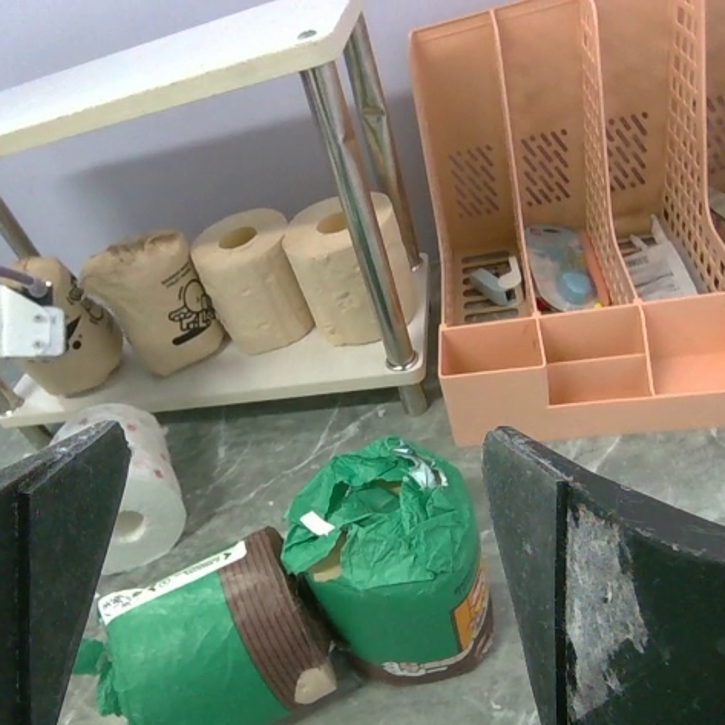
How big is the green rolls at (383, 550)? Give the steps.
True size ≈ 15.8 cm
Edges: (351, 452), (428, 682)
Size in the image = √((428 - 351)² + (682 - 452)²) = 243 px
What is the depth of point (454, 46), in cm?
60.6
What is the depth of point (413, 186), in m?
0.748
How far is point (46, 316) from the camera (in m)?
0.465
